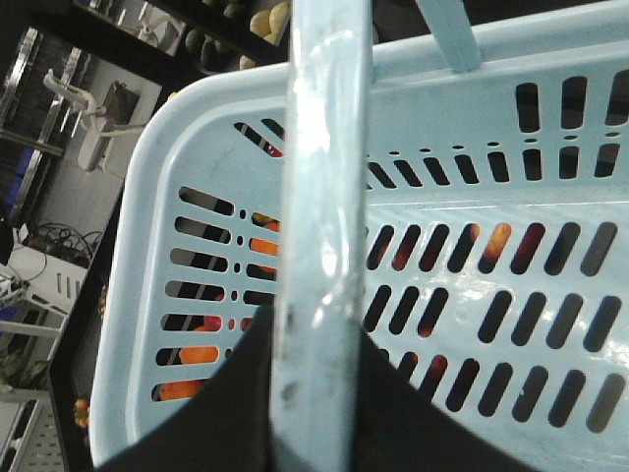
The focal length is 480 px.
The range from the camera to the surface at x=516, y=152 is 243 mm.
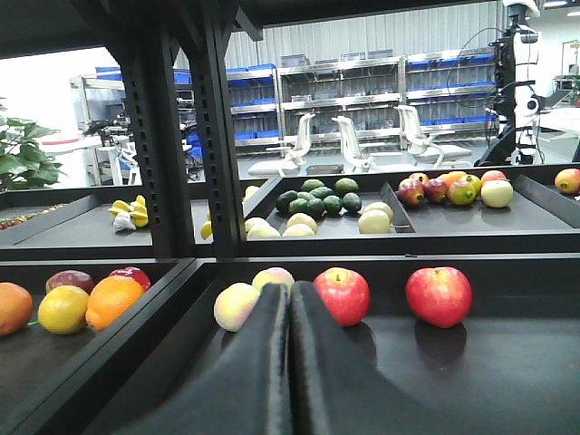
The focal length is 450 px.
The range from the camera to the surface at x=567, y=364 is 583 mm.
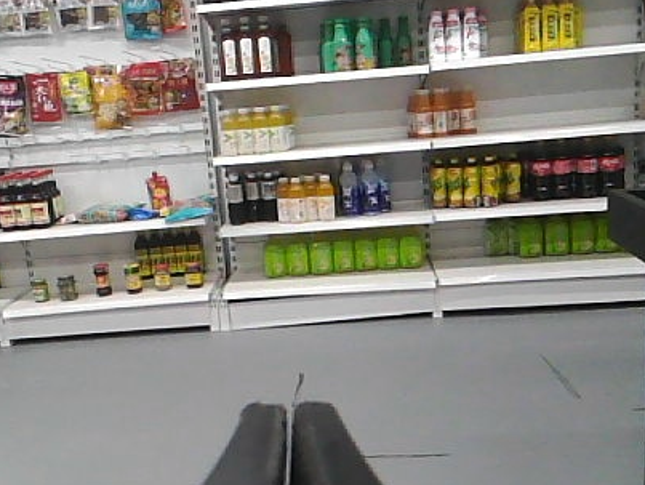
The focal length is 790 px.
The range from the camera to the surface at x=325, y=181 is 3230 mm.
